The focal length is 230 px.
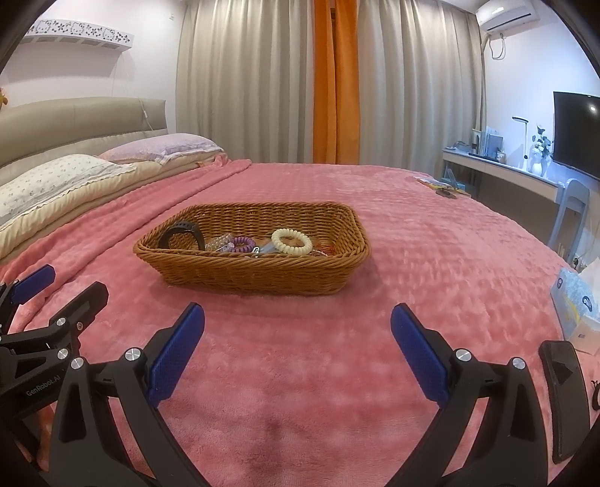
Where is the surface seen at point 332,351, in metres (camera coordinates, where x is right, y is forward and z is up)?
(0.029, 0.186, -0.095)

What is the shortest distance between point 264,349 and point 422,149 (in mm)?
2226

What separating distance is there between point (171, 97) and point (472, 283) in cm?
255.6

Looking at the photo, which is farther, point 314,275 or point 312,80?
point 312,80

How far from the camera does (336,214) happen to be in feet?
1.197

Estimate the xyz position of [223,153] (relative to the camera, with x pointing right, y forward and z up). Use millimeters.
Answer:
(-481, 1333, 571)

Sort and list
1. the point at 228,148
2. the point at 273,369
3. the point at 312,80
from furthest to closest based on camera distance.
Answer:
the point at 228,148, the point at 312,80, the point at 273,369

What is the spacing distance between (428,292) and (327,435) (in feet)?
0.692

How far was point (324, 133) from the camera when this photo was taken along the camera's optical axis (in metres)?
1.866

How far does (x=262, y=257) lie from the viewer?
222 mm

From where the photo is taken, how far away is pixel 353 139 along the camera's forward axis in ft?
6.108

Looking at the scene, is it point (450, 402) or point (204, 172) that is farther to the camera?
point (204, 172)

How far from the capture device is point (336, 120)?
1.786m

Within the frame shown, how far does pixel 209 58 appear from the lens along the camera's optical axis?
1578mm

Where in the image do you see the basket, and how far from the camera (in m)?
(263, 274), 0.237 m

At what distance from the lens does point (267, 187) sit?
760 mm

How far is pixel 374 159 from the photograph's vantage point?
192.1cm

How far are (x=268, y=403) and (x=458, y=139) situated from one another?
2487mm
